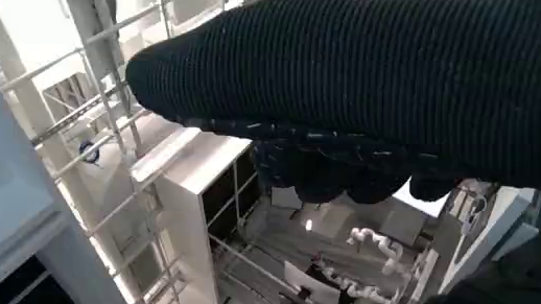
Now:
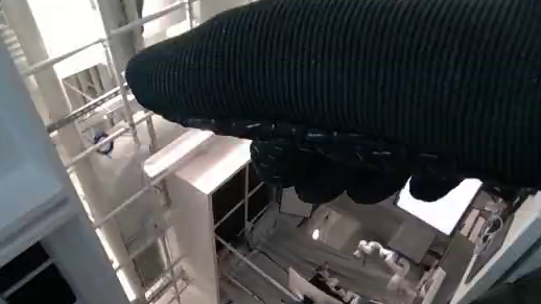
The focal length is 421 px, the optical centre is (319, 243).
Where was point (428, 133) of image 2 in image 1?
on the gripper
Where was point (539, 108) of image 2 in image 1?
on the gripper
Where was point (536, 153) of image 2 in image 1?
on the gripper
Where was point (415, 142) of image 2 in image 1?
on the gripper
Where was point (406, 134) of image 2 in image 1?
on the gripper
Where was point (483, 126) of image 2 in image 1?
on the gripper
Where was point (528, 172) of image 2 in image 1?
on the gripper
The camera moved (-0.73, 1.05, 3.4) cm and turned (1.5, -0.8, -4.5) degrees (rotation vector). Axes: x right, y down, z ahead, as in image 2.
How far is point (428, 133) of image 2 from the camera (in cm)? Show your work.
Match in image 1: it moves with the camera, so can't triangulate
Estimated depth ≈ 7.3 cm
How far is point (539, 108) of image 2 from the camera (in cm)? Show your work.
Match in image 1: it moves with the camera, so can't triangulate
Estimated depth ≈ 6.4 cm
